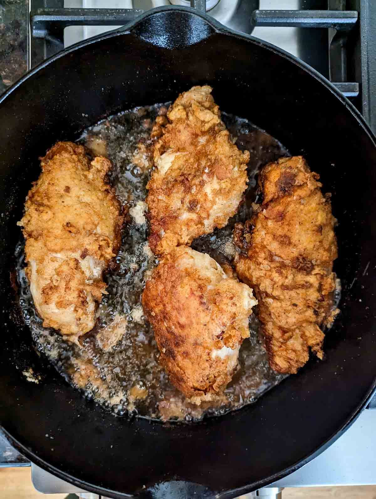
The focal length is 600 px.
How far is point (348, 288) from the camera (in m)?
0.428
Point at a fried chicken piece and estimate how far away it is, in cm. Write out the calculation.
Location: (290, 262)
Edge pixels: (287, 159), (293, 372)
Apparent size = √((293 − 287)² + (372 − 159)²) = 213 px
Real size ≈ 14.5 cm
Distance from the camera = focal length × real size ÷ apparent size = 600 × 14.5 ÷ 213 = 40.8 cm
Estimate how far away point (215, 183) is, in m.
0.403
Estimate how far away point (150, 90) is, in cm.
43.9
